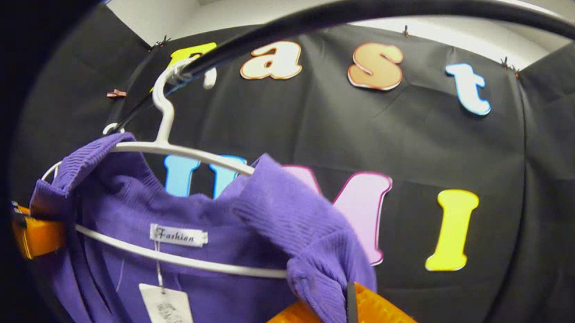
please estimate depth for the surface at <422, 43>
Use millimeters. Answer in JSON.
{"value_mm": 687}
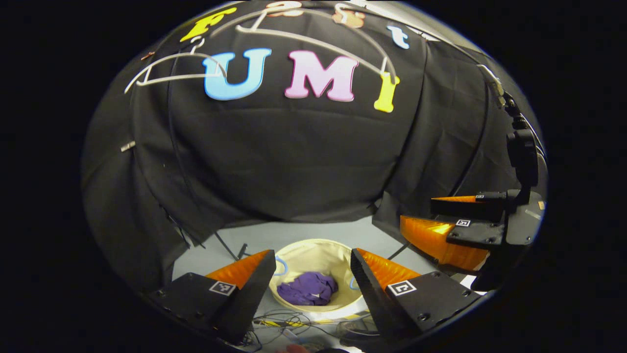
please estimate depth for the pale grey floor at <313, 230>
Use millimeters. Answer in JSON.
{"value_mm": 1098}
